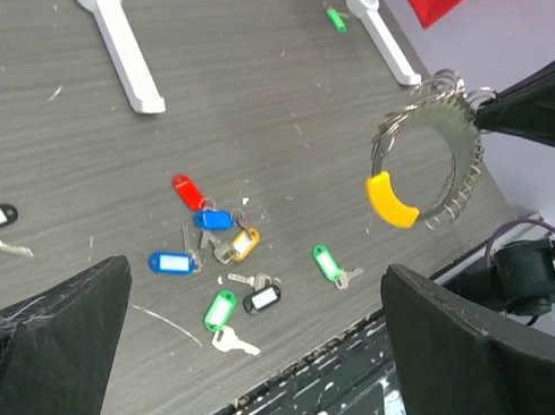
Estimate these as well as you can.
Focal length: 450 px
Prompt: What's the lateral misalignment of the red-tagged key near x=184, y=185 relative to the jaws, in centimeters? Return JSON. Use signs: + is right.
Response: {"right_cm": -8.5}

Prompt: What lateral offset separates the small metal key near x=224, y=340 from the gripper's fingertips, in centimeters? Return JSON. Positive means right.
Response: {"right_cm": -3.6}

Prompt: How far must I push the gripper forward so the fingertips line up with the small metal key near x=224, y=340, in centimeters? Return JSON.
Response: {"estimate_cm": 10.8}

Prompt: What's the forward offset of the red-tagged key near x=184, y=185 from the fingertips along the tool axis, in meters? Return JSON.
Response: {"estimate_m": 0.262}

